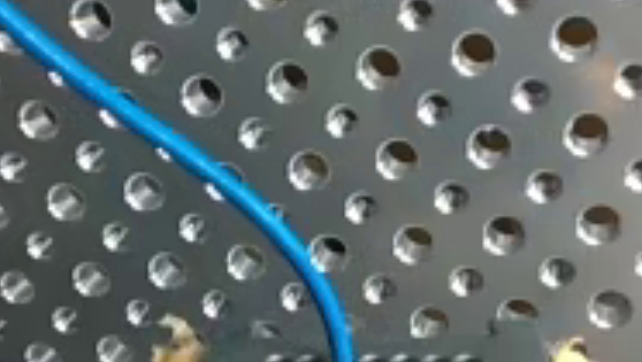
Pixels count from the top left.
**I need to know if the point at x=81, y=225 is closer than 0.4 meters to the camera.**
yes

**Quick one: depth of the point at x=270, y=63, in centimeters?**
About 22.2 centimeters from the camera.

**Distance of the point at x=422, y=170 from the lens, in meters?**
It's roughly 0.222 meters from the lens.

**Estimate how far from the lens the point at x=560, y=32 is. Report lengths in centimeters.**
20.8 centimeters, roughly.

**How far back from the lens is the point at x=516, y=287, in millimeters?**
Around 227 millimeters.

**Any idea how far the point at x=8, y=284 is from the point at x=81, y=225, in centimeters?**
Close to 2.8 centimeters.

